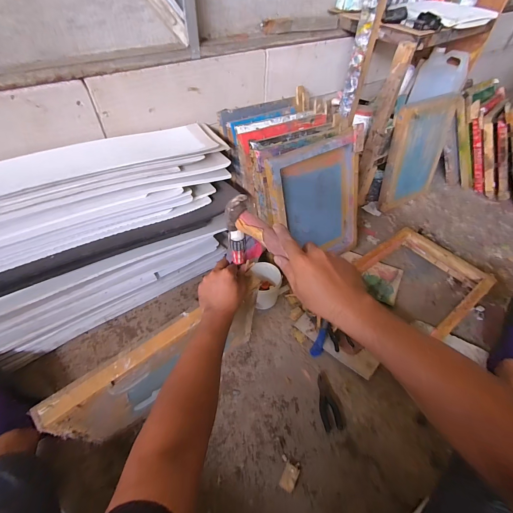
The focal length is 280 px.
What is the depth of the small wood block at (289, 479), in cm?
67.2
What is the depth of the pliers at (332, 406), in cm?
80.5
